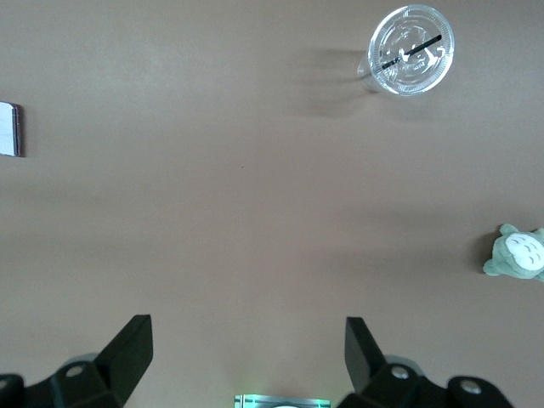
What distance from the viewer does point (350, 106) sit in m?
0.532

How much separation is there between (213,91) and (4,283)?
1.768 feet

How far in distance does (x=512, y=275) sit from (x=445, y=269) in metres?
0.101

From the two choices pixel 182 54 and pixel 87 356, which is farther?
pixel 87 356

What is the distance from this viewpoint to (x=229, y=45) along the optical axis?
0.513 m

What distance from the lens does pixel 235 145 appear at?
1.802ft

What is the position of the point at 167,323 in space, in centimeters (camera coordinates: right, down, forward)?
(-20.6, 22.8, 63.3)

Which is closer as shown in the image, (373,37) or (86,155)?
(373,37)

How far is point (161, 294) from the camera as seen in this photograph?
618 mm

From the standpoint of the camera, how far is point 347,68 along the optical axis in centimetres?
51.8

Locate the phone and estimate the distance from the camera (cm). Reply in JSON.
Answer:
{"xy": [9, 129], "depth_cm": 53.1}

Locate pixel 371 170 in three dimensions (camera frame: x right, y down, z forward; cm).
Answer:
(16.5, -5.9, 55.6)

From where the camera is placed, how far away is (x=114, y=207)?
57.9cm

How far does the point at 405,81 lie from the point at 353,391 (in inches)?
23.30

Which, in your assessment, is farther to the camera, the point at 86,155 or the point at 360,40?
the point at 86,155

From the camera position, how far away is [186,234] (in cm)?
58.9

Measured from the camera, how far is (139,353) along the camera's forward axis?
13.6 cm

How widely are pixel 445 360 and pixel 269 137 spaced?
550 mm
